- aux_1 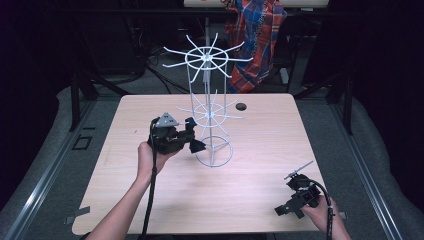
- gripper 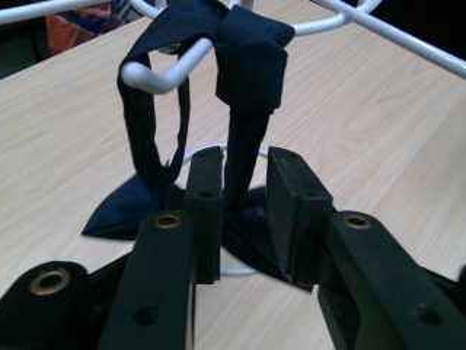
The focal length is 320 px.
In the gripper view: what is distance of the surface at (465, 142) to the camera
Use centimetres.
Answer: 36.6cm
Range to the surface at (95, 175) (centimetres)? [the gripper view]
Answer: 30.0cm
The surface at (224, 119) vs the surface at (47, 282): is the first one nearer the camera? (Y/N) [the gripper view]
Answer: N
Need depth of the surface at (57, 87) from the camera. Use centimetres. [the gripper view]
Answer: 37.1cm
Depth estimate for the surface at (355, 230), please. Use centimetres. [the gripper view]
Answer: 7.3cm
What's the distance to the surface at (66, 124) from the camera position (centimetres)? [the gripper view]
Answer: 33.6cm
